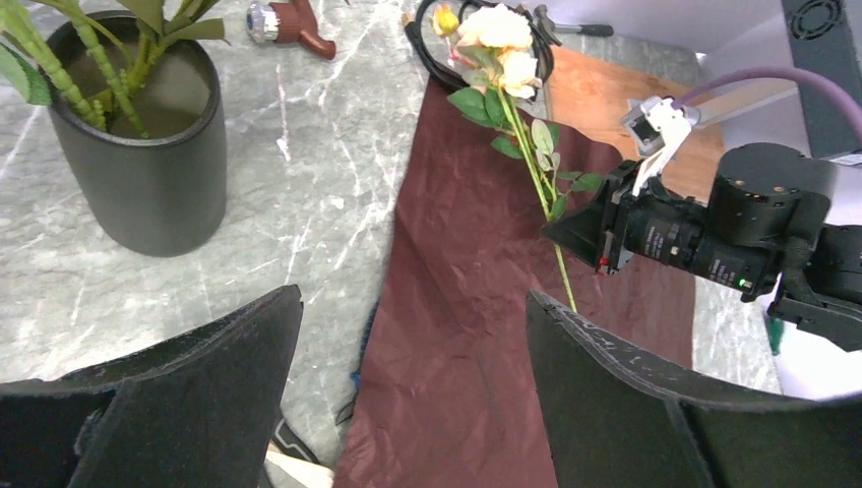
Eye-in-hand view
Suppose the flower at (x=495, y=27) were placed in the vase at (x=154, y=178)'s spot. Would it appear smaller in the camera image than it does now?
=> no
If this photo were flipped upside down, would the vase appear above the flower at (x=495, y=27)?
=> yes
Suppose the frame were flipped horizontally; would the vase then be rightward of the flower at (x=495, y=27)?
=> yes
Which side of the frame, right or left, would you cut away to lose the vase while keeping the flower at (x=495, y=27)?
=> left
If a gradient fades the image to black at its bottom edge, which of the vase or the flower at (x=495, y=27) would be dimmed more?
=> the vase
